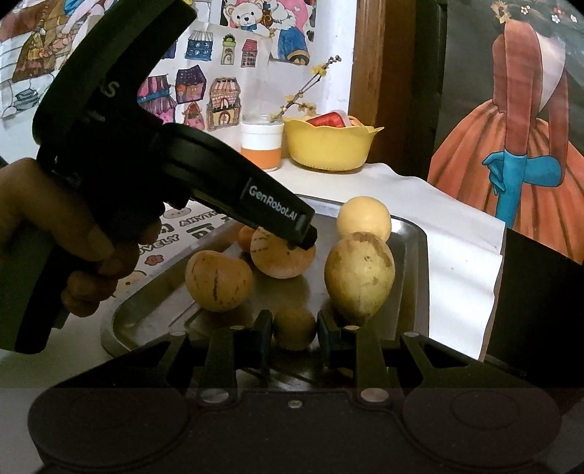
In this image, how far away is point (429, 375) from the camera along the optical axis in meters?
0.061

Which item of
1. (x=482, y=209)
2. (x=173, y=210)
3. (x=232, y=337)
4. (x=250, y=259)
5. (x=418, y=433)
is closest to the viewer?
(x=418, y=433)

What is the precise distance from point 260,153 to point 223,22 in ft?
0.900

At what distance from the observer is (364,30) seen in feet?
1.594

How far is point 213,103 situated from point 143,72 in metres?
0.414

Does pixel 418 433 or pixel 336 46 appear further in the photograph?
pixel 336 46

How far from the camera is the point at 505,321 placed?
705mm

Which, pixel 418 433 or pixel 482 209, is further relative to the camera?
pixel 482 209

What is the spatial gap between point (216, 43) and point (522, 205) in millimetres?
849

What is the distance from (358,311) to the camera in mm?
168

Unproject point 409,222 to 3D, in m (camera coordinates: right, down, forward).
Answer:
(0.143, -0.036, 0.318)

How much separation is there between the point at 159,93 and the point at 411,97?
68.8 centimetres

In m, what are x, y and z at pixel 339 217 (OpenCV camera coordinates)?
(0.044, -0.034, 0.270)

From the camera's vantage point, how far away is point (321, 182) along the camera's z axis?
0.474 meters

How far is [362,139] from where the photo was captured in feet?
1.564

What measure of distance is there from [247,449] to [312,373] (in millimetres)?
114

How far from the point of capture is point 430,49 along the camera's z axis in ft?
1.834

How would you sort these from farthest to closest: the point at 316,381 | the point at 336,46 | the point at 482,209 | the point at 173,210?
1. the point at 482,209
2. the point at 336,46
3. the point at 173,210
4. the point at 316,381

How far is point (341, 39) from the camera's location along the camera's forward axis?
0.540 m

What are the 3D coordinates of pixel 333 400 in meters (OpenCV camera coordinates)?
(0.009, 0.033, 0.054)

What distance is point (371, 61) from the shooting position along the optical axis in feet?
1.699

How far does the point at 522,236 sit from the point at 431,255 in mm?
606

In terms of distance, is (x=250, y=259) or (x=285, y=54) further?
(x=285, y=54)
